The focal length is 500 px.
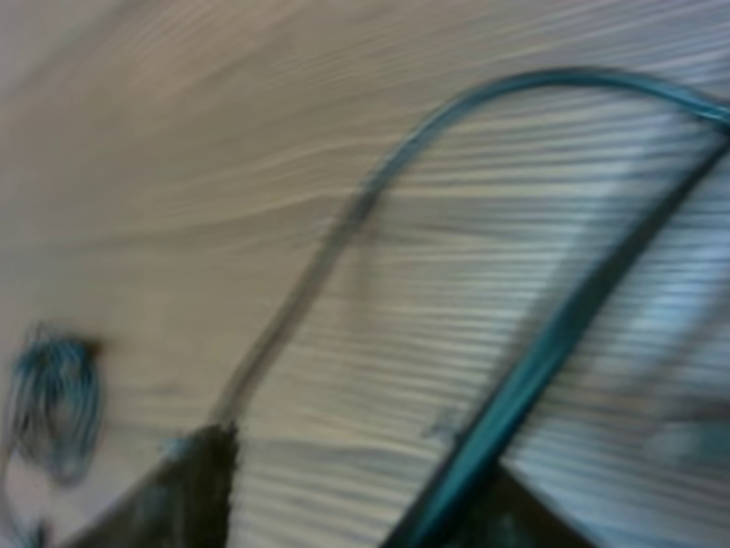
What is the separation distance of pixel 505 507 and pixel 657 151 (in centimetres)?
11.3

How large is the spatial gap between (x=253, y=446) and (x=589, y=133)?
19.8 cm

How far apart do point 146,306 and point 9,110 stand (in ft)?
1.130

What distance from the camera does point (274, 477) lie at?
0.230 metres

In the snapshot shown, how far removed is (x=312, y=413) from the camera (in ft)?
0.707

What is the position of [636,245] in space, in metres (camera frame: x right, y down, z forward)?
(0.075, -0.008, 0.140)

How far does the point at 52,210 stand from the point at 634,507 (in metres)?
0.453

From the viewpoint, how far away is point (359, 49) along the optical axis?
203mm

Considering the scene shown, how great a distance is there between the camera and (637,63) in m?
0.140

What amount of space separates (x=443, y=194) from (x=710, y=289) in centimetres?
8.5

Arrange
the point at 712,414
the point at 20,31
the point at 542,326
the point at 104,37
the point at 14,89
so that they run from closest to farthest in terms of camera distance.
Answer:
the point at 712,414, the point at 542,326, the point at 104,37, the point at 20,31, the point at 14,89

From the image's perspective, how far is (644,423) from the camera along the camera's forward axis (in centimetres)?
13.8

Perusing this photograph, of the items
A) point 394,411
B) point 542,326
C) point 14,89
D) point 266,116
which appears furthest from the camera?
point 14,89

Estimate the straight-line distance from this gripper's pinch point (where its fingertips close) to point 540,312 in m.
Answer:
0.087

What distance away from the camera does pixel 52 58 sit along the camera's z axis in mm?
417

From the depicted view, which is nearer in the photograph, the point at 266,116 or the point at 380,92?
the point at 380,92

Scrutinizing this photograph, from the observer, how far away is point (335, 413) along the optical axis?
207mm

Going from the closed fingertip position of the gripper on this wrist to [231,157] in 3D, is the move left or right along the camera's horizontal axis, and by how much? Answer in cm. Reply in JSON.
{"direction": "left", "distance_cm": 6.6}

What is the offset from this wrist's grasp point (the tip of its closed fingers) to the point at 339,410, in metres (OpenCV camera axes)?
(-0.007, 0.023, 0.111)

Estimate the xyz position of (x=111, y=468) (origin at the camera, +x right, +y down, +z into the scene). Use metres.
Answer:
(-0.175, 0.134, 0.333)

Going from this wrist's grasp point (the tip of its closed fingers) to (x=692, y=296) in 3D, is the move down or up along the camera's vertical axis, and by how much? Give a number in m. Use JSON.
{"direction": "up", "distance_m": 0.029}

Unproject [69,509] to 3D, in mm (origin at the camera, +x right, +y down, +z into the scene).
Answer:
(-232, 184, 376)

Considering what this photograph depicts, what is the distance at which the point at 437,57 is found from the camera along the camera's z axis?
18.0cm

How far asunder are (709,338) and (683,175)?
0.043 metres

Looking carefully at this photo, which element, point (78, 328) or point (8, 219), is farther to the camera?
point (8, 219)

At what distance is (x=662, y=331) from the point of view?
13.5cm

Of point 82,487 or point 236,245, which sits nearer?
point 236,245
